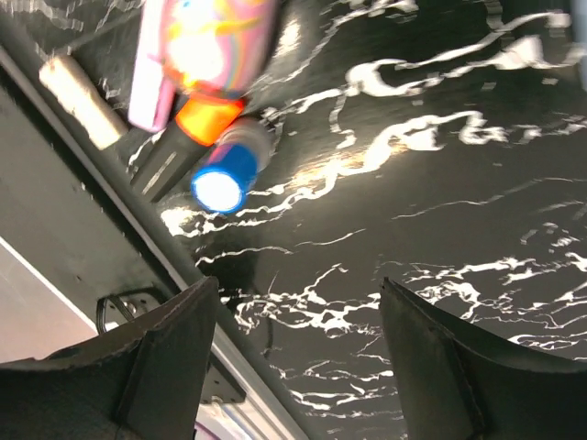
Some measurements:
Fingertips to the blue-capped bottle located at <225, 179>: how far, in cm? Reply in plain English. Measured at the fingertips, my distance to the blue-capped bottle located at <225, 179> is 5.8 cm.
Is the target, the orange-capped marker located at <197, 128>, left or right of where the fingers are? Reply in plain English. In the photo, the orange-capped marker located at <197, 128> is found to the left of the gripper.
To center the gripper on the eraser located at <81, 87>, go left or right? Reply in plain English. To line up with the eraser located at <81, 87>, the gripper must shift left.
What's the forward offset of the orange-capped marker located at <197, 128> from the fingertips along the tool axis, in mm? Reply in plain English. The fingertips would draw level with the orange-capped marker located at <197, 128> after a forward move of 97 mm.
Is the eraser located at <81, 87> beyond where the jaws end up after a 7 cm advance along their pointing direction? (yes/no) yes
